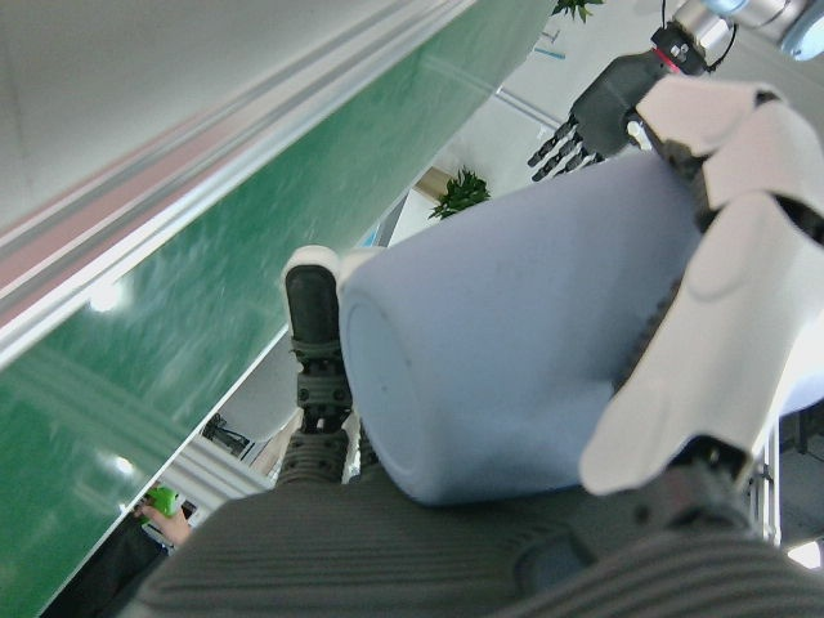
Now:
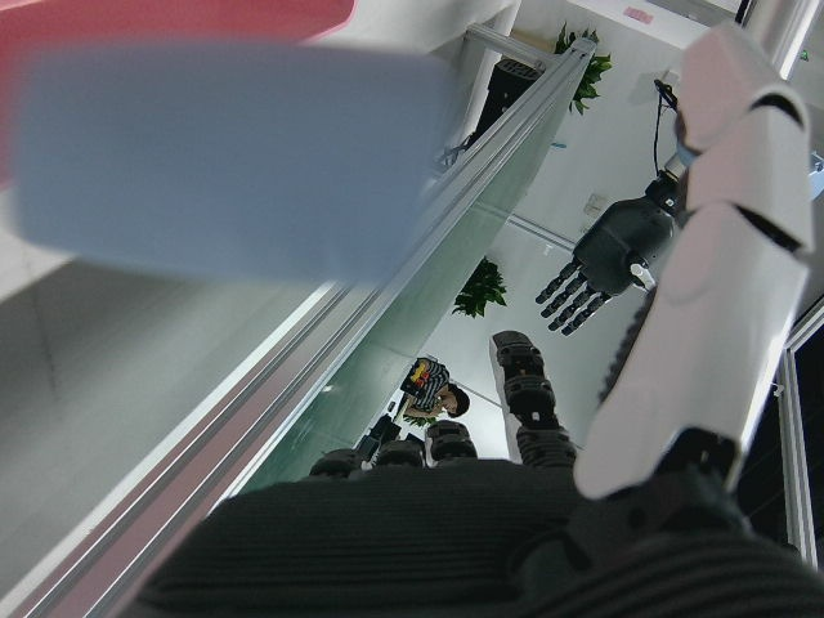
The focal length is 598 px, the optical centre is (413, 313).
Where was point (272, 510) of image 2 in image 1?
on the gripper
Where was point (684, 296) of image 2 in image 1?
on the gripper
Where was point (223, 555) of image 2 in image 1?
on the gripper
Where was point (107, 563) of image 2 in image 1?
[74, 233]
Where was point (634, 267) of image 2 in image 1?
[631, 125]
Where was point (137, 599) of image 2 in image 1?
on the gripper
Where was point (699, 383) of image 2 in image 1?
on the gripper
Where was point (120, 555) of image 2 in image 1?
[88, 228]
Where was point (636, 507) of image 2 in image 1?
on the gripper
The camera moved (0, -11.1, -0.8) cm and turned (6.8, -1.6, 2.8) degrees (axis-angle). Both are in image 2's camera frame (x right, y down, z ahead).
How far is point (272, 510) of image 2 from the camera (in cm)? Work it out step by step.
Same point in image 1: it moves with the camera, so can't triangulate
Estimated depth ~ 8.7 cm
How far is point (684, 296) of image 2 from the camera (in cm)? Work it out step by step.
Same point in image 1: it moves with the camera, so can't triangulate
Estimated depth ~ 7.7 cm
